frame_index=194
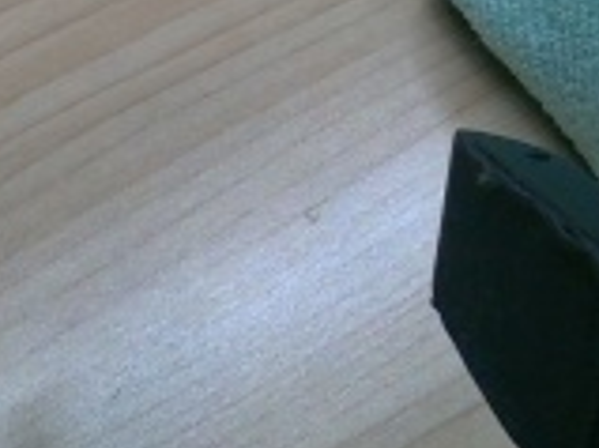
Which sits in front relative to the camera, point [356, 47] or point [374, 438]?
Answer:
The closer one is point [374, 438].
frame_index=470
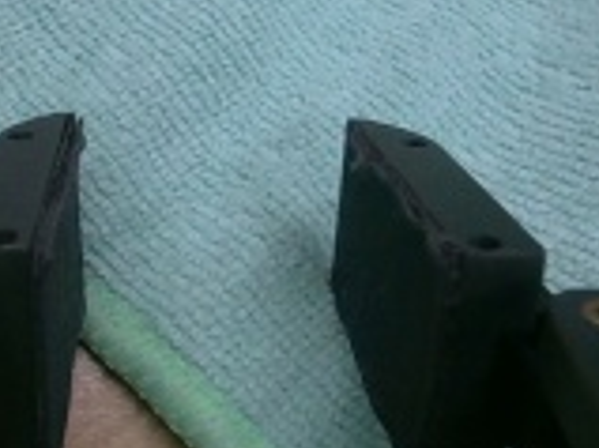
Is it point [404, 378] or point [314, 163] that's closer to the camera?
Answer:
Point [404, 378] is closer.
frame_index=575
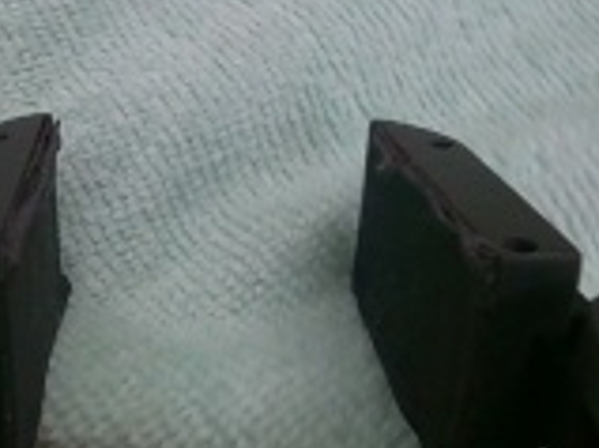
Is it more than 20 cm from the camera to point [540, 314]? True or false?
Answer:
false
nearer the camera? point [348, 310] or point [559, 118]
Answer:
Point [348, 310] is closest.
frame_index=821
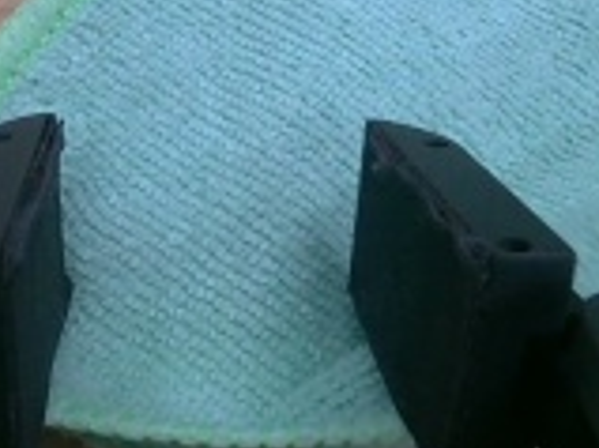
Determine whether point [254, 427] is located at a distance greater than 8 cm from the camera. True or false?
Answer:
true
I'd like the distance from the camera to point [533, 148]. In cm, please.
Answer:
Somewhere near 12.9 cm.
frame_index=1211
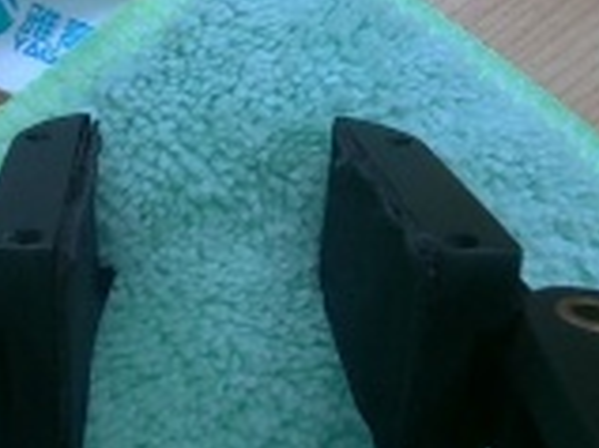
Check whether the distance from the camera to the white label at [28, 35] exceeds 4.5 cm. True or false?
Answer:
true
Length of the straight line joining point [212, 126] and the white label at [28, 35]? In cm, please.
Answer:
Roughly 2.8 cm in a straight line.
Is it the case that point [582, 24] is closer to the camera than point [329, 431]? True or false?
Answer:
false
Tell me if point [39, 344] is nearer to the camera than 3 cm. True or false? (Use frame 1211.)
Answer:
false
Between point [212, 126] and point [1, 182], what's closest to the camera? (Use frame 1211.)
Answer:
point [1, 182]
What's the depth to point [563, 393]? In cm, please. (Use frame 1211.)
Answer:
Depth: 6.8 cm.
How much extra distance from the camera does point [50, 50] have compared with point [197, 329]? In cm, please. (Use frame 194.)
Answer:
It's 2.5 cm farther away.
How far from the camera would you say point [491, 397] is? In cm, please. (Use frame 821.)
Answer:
Its depth is about 8.0 cm.
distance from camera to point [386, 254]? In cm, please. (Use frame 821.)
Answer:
It's about 9.5 cm away.
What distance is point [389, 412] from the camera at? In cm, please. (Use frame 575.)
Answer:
Point [389, 412] sits about 10.2 cm away.
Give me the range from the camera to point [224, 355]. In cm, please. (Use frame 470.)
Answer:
Estimated at 9.7 cm.
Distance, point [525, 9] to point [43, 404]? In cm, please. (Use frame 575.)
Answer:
Approximately 10.5 cm.
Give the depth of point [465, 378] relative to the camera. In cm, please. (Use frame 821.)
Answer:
Around 7.9 cm.
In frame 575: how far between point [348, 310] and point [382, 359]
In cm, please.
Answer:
About 0.9 cm apart.
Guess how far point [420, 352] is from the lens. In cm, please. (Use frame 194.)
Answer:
Maybe 14.9 cm.
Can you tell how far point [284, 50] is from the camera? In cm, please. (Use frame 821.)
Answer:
That's 12.2 cm.
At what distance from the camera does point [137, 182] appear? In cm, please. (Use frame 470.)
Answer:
10.2 cm from the camera.
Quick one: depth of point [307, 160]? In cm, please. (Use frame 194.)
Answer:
About 16.5 cm.
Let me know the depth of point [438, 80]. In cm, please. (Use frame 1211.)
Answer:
It's about 11.3 cm away.
